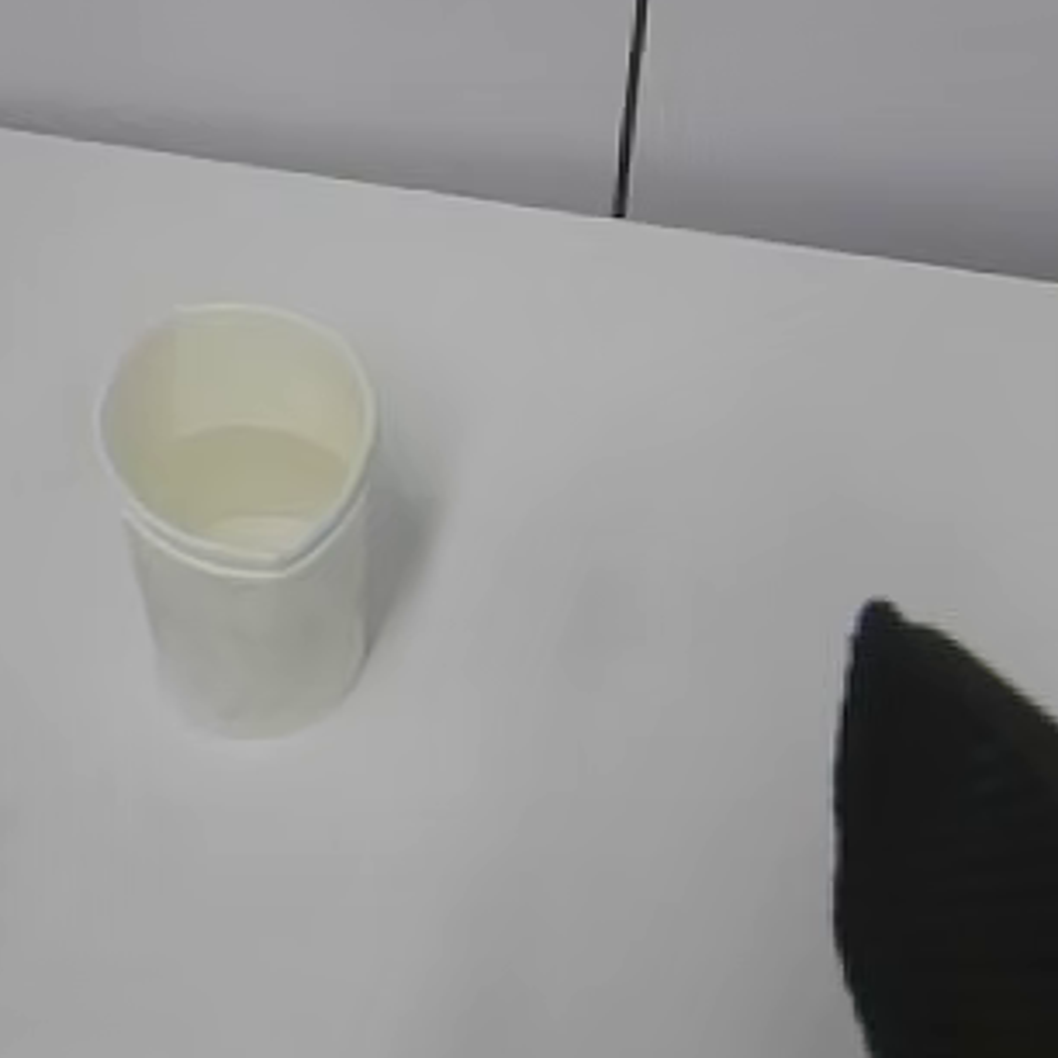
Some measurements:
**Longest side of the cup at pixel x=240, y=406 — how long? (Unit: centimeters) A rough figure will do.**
11 cm

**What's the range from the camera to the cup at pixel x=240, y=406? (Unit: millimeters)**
430 mm

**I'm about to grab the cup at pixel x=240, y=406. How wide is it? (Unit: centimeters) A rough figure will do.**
5 cm

